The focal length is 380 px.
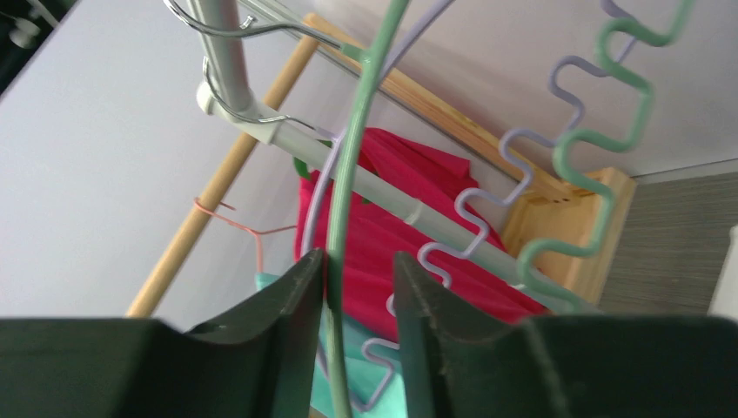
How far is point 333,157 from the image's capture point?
0.951ft

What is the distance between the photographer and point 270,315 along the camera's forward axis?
0.083 metres

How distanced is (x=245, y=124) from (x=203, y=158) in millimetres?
427

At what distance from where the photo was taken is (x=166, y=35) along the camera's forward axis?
2.125 ft

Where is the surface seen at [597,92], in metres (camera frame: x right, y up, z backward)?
(0.309, 0.160, -0.494)

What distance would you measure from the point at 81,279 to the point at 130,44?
0.396 metres

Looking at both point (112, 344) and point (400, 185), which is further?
point (400, 185)

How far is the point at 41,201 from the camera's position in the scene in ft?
1.917

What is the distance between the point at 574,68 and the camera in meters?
0.488

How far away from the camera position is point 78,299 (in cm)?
59.3

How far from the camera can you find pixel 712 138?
1.573 feet

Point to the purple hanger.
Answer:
(483,228)

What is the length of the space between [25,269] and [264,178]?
15.27 inches

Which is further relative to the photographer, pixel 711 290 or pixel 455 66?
pixel 455 66

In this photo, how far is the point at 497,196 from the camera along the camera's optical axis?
78.8cm

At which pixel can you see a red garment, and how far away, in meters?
(381, 241), 0.505 meters

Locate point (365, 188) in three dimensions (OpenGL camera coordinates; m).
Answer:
(0.001, 0.020, -0.300)

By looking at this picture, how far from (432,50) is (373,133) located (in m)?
0.177

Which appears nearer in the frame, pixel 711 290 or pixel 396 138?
pixel 711 290
